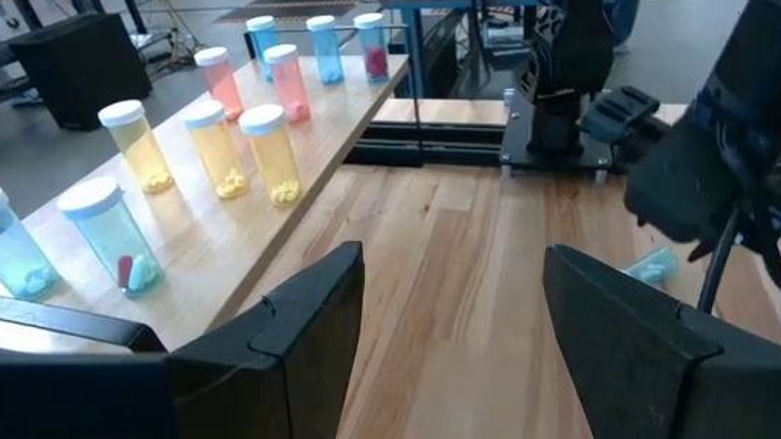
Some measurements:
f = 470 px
Query: Suppose the picture is rotated 360 degrees. Which side of the gripper would the white cap at (96, 194) then be on, right or left?
A. right
B. left
Result: B. left
Query: Does a leftward nudge carry the white cap at (96, 194) away from the centre or toward the centre of the image?
A. toward the centre
B. away from the centre
Result: B. away from the centre
Query: If the pink bottle at (211, 59) is ranked as more distant from the camera than the white cap at (96, 194), is that ranking correct or wrong?
A. wrong
B. correct
Result: B. correct
